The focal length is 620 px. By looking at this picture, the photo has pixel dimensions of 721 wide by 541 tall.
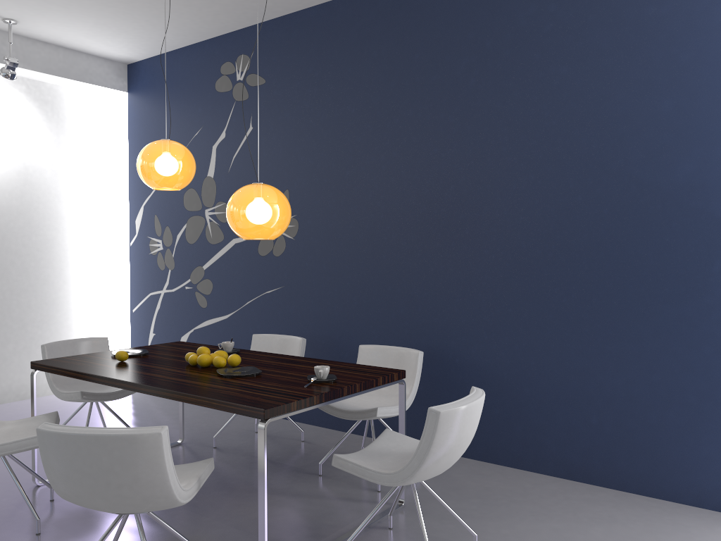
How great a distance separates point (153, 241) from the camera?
655cm

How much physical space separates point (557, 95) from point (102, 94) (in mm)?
5059

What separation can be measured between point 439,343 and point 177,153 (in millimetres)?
2215

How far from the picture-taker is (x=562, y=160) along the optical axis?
397 centimetres

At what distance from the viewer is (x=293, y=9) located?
5.24 metres

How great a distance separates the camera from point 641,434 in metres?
3.72

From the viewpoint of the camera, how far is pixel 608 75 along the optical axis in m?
3.79

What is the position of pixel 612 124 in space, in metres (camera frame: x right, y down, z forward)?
(1.53, -0.89, 3.79)

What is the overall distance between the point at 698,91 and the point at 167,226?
16.0 ft

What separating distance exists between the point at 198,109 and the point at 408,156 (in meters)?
2.49

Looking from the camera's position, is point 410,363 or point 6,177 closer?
point 410,363

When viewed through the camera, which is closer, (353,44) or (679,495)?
(679,495)

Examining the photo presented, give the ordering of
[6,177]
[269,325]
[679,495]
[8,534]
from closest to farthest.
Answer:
[8,534], [679,495], [269,325], [6,177]

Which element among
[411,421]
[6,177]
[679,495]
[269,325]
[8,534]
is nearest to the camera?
[8,534]

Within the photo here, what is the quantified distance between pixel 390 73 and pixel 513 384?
2.45 meters

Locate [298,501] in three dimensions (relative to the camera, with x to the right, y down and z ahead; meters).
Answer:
(-0.36, 1.35, 3.66)

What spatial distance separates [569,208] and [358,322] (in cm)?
187

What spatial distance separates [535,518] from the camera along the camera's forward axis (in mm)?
3407

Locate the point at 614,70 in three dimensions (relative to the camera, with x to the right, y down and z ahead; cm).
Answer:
(153, -121, 377)

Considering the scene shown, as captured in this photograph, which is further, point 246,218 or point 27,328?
point 27,328

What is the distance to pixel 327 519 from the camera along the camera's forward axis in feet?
11.2

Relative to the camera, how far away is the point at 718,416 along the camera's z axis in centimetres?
348

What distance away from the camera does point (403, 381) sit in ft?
11.6
